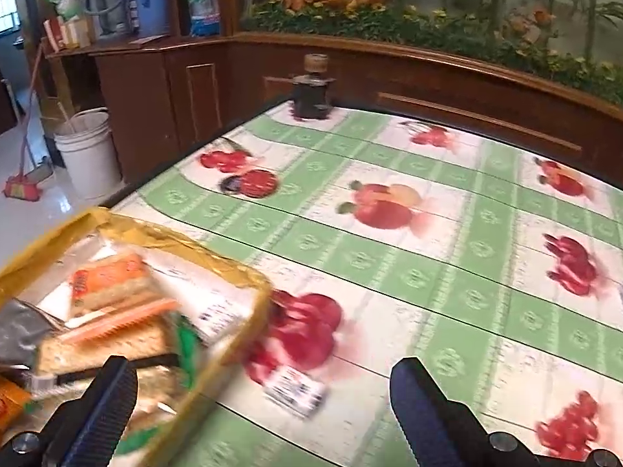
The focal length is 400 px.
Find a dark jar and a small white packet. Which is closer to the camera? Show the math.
Dark jar: pixel (312, 89), depth ~ 52.1 cm
Small white packet: pixel (294, 389), depth ~ 21.8 cm
Depths: 21.8 < 52.1
Answer: small white packet
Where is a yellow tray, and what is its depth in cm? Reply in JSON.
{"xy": [253, 281], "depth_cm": 26.1}
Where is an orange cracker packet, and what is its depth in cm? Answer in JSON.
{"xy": [115, 289], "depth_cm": 22.9}
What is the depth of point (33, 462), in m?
0.063
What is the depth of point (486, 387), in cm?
21.7
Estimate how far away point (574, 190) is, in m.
0.383
